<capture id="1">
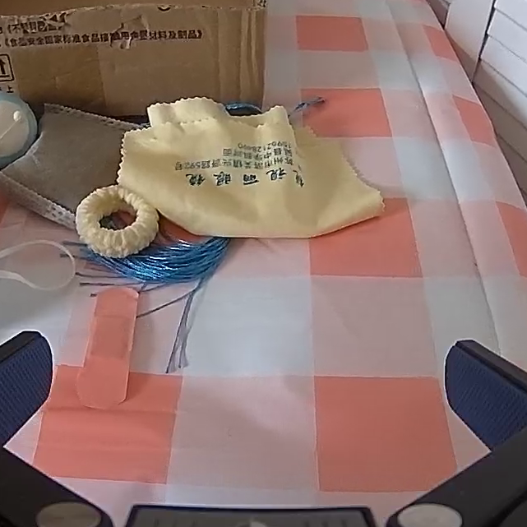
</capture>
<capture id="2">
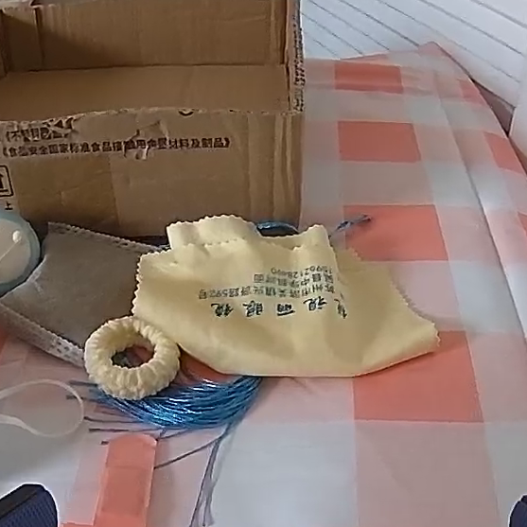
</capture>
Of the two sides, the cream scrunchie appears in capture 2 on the left.
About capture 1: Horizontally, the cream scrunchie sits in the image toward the left.
